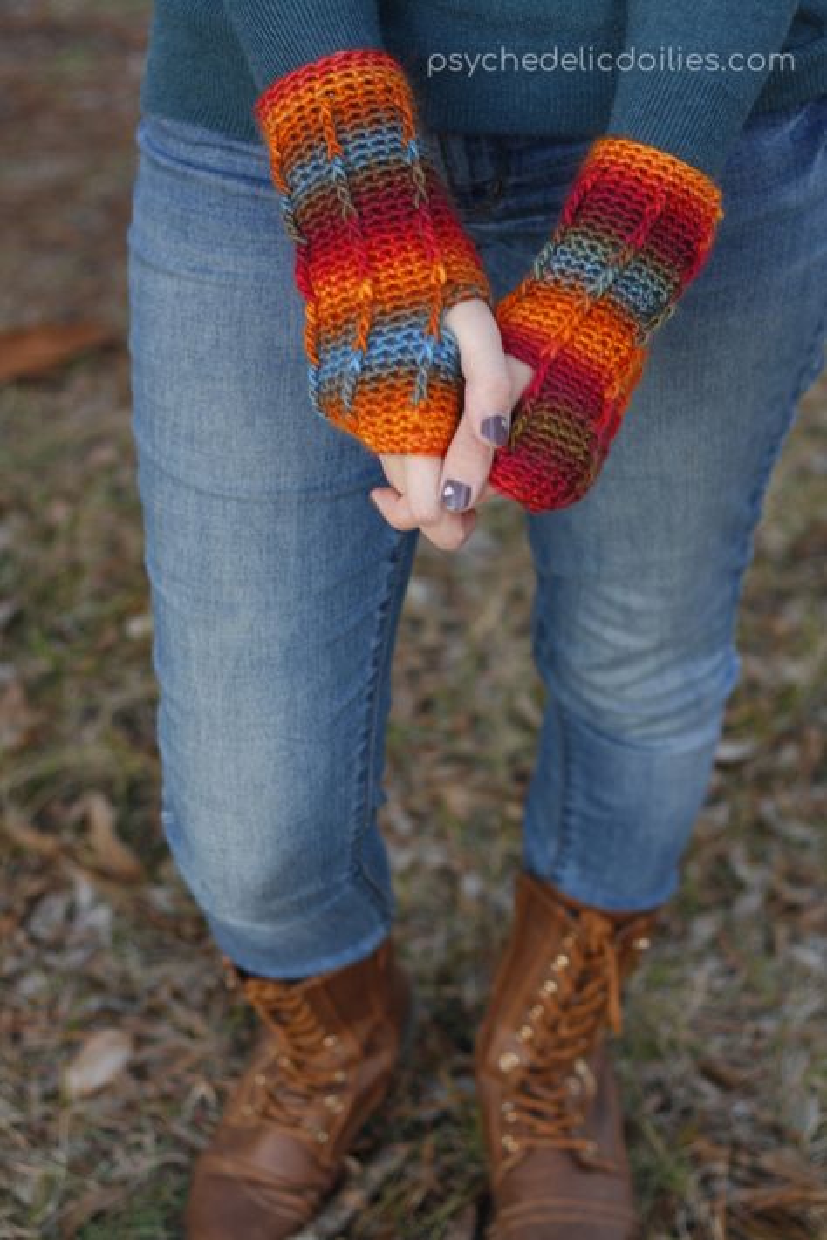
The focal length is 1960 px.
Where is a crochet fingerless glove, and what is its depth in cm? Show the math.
Location: (369, 250)
Opposite edges: (330, 58), (410, 452)
Span in the image = sqrt((410 - 330)^2 + (452 - 58)^2) = 402 px
Actual span ≈ 18.0 cm
Distance = focal length * actual span / span in the image = 1960 * 18.0 / 402 = 87.8 cm
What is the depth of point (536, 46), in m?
0.94
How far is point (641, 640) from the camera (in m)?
1.10
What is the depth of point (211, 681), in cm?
101.0
